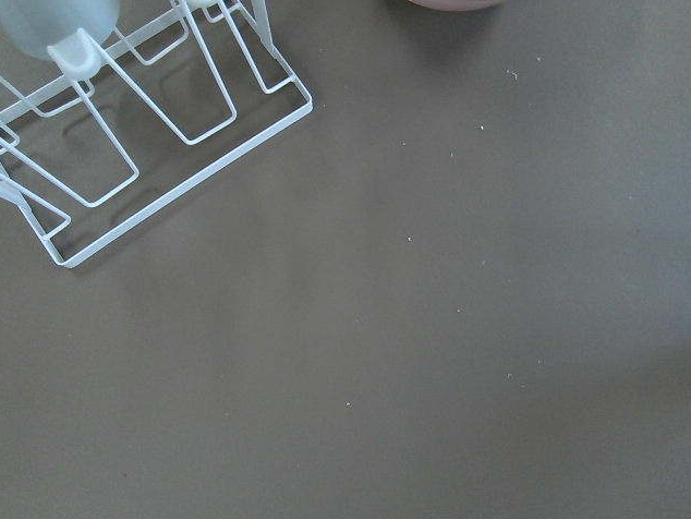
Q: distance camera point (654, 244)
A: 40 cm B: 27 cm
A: A
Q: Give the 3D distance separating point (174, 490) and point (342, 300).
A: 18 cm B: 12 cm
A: A
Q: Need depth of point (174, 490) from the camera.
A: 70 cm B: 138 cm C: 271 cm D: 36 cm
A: D
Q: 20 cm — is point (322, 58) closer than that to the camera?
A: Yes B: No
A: B
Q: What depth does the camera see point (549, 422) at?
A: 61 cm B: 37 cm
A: B
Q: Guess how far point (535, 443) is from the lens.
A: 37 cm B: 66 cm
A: A
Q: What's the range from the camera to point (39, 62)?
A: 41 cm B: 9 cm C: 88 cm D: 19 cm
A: A
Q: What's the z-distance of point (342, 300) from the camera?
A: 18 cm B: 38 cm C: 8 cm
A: B
